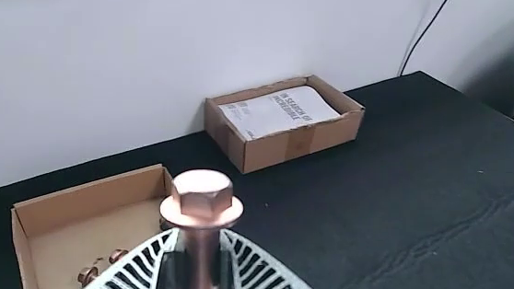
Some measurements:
The object referred to as the cardboard box seen at (x=253, y=155) is roughly 0.200 meters long.
The distance of the copper-coloured hex-flange bolt seen at (x=202, y=205) from the cardboard box seen at (x=253, y=155) is about 0.392 meters.
The distance from the camera to the copper-coloured hex-flange bolt seen at (x=202, y=205) comes out to 0.114 meters.
